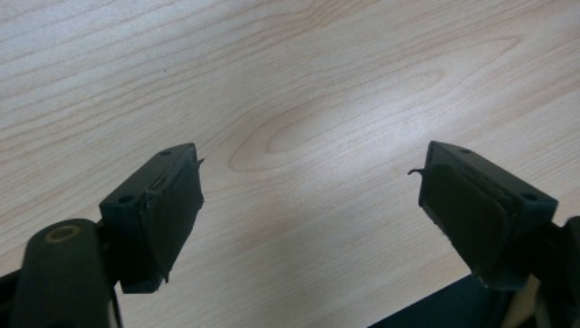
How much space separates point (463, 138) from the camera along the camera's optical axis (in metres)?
0.170

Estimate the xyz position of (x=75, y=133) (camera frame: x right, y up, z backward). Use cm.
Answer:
(-10.2, 1.4, -14.1)

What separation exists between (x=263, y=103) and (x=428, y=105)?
9.1 centimetres

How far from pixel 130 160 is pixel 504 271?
0.154m

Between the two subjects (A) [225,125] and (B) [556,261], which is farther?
(A) [225,125]

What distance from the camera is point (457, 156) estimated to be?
3.49 inches

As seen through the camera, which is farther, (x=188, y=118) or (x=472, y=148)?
(x=472, y=148)

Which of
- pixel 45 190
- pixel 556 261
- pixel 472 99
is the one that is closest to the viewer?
pixel 556 261

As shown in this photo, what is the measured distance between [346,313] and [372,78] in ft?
0.458

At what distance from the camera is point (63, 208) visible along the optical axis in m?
0.147

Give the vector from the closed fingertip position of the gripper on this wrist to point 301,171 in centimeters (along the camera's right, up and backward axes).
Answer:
(-0.4, 0.2, -4.8)

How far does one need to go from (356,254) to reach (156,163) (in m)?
0.129

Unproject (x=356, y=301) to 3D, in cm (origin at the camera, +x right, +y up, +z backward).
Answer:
(4.1, -8.4, -18.0)

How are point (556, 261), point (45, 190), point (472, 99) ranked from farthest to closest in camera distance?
point (472, 99), point (45, 190), point (556, 261)

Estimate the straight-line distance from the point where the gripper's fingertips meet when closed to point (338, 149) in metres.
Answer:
0.053

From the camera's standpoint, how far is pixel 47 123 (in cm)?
13.8

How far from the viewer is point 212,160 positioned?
0.153 metres

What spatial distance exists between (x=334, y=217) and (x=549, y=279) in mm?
108

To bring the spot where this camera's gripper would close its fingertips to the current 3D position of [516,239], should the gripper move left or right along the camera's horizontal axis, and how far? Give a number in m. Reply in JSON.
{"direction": "right", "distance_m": 0.042}

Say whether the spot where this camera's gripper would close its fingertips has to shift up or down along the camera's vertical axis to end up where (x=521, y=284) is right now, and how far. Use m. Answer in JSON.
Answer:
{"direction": "down", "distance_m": 0.023}

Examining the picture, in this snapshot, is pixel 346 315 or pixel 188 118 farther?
pixel 346 315

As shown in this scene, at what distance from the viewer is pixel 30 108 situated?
13.6 cm

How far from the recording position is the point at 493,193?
0.072 m

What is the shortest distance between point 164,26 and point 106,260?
0.373 feet

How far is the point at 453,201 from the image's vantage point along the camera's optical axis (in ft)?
0.290

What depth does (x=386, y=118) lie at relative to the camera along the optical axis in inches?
6.35

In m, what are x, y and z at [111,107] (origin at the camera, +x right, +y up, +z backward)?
(-0.085, 0.027, -0.141)
